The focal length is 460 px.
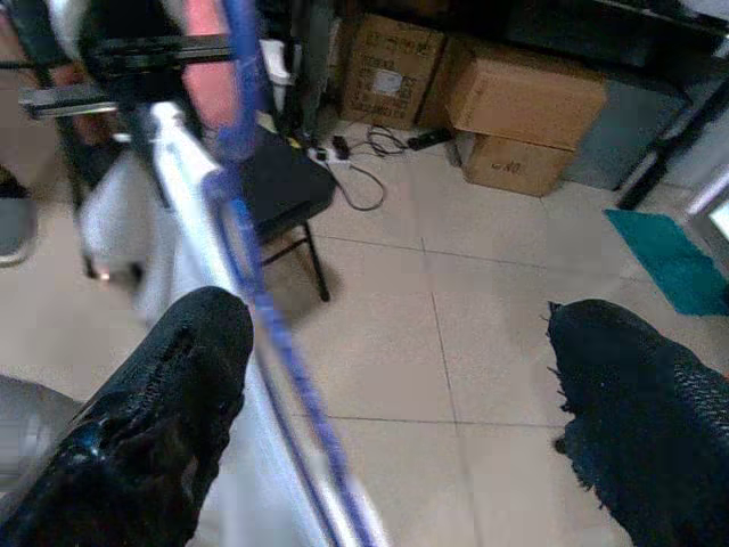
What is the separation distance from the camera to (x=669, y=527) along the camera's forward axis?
0.211ft

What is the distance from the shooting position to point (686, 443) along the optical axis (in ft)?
0.210

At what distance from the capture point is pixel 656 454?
0.068 metres

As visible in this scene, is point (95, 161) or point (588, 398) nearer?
point (588, 398)

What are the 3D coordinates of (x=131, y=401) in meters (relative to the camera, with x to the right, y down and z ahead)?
(-0.032, 0.019, 0.064)

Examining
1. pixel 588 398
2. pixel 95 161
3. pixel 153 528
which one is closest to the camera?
pixel 153 528

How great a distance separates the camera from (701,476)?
61 millimetres

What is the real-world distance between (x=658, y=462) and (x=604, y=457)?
1.1 centimetres

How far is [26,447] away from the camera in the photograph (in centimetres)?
40.9

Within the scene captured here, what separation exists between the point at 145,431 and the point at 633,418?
0.075 meters

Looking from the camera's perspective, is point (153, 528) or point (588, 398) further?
point (588, 398)

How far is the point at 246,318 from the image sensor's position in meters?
0.102

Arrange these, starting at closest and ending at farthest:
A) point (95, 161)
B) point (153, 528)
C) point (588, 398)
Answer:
1. point (153, 528)
2. point (588, 398)
3. point (95, 161)

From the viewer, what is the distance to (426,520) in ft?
2.932

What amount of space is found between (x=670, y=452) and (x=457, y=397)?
3.459 feet

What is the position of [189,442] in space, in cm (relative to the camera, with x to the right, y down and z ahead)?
(-2.6, 2.6, 6.8)

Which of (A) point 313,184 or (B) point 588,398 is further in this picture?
(A) point 313,184

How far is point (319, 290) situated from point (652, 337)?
1.131 meters

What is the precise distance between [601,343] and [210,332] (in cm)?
7.3

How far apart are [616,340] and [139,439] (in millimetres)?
81

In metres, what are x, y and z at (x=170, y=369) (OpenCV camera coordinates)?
(-0.029, 0.016, 0.070)

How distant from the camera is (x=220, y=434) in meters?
0.078

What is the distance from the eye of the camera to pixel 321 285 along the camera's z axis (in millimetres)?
1165
